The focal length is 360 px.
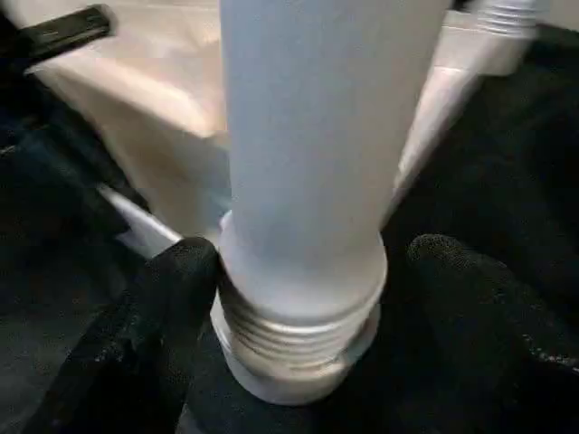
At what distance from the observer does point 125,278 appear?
196 millimetres

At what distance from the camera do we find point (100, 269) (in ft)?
0.649

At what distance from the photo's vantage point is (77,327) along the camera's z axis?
171 mm

